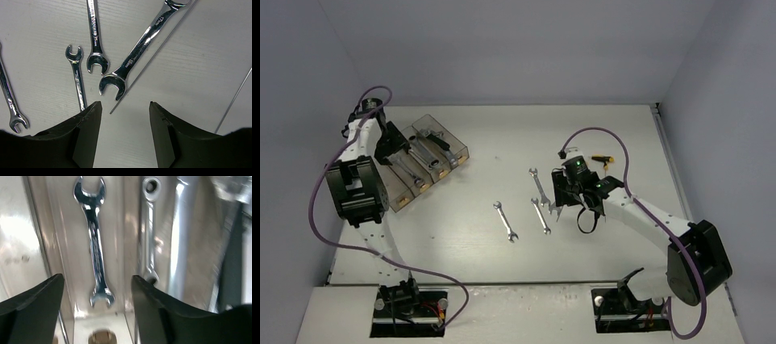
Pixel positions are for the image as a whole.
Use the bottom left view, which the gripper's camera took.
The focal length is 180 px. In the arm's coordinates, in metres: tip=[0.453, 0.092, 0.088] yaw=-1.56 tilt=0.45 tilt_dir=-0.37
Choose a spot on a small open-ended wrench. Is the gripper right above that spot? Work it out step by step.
Small open-ended wrench: at (93, 239)
Going straight down, the gripper lands at: (89, 247)
Gap right in the image ~ 0.005 m
Gap up in the image ~ 0.010 m
Image right, in the arm's axes = (cos(yaw), sin(yaw)) = (cos(-1.56), sin(-1.56)) = (0.011, -1.000)
Image up, in the arm's axes = (-sin(yaw), cos(yaw)) = (1.000, 0.011)
Move = gap right * image right + gap up * image up = 0.005 * (0.011, -1.000) + 0.010 * (1.000, 0.011) = (0.010, -0.005) m
New position = tip + move = (0.453, 0.092) + (0.010, -0.005) = (0.463, 0.087) m
Distance to move = sqrt(0.010**2 + (-0.005)**2) = 0.011 m
Lined up (within 0.02 m)? 0.011 < 0.02, so yes
